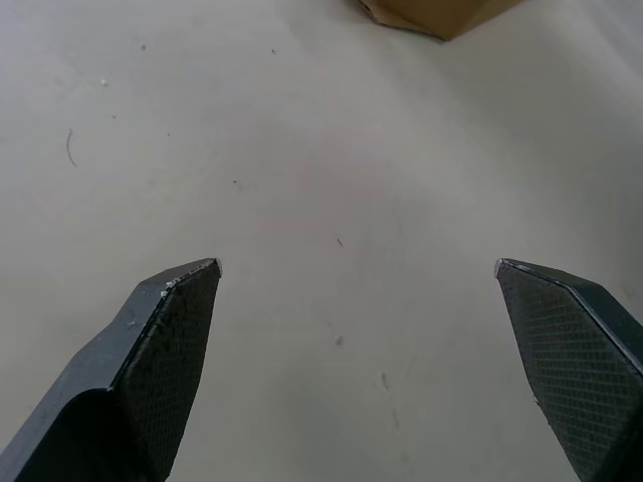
Input: Estimate the camera's range to the spot at (x=551, y=350). (Unit: mm)
Output: 77
Input: Less than 180 millimetres from the camera: is that where the spot at (x=387, y=431) is? Return a boolean.
Output: True
Input: Quick one: depth of the spot at (x=165, y=412), in mm?
Output: 66
Input: how far between the spot at (x=576, y=428) and the spot at (x=165, y=412)
(Unit: mm)
Output: 70
